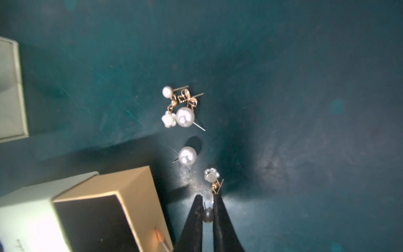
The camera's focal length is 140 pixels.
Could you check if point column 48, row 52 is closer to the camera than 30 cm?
yes

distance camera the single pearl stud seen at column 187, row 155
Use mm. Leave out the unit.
129

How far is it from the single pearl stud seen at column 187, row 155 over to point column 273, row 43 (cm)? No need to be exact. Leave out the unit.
12

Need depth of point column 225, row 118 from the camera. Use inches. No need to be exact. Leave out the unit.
5

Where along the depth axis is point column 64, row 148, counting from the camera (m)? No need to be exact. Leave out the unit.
0.15

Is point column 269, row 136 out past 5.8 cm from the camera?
yes

